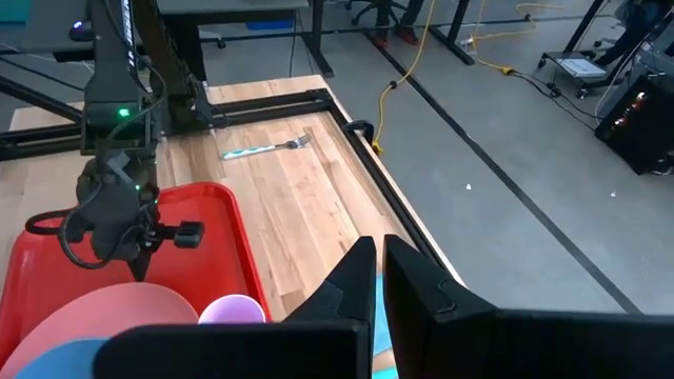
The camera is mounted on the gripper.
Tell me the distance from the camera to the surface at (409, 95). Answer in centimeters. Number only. 266
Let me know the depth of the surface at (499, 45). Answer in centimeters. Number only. 349
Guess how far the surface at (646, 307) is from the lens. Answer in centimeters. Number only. 161
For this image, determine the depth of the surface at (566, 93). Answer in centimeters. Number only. 296
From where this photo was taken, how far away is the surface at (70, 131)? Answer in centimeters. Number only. 74
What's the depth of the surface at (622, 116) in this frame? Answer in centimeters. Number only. 240
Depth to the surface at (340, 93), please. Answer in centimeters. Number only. 258
